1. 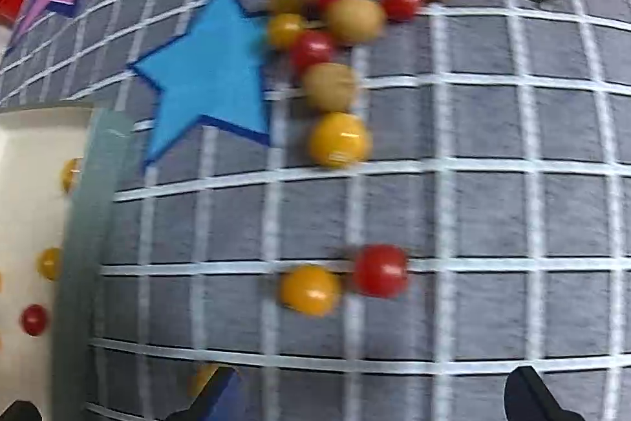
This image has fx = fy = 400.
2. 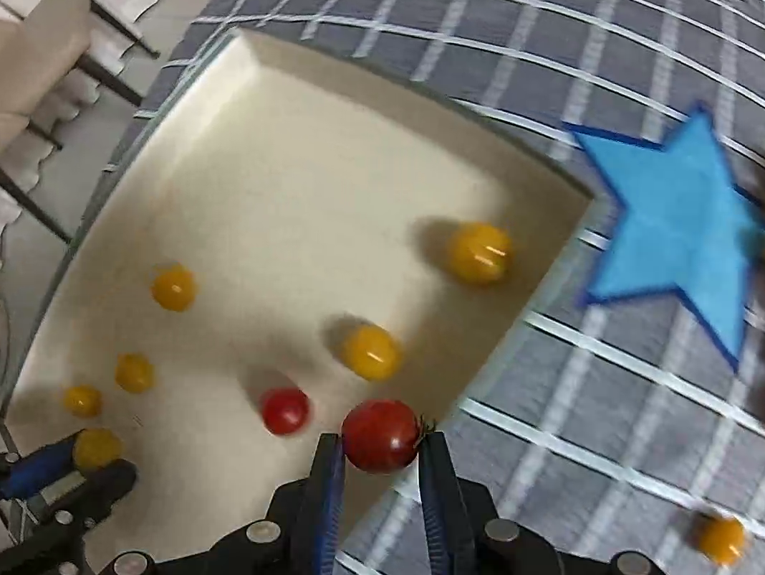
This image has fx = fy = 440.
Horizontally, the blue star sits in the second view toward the right.
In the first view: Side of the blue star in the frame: left.
